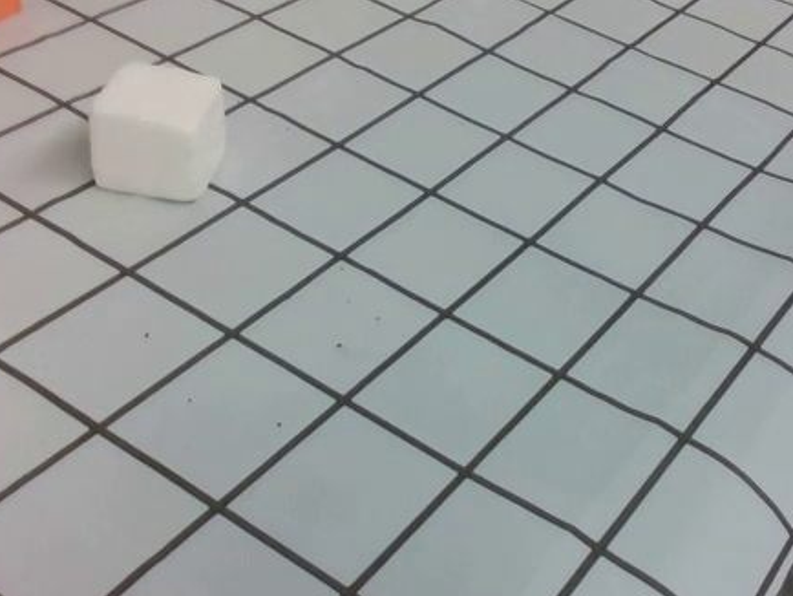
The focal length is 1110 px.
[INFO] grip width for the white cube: 4.4 cm.
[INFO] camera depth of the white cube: 34.7 cm.
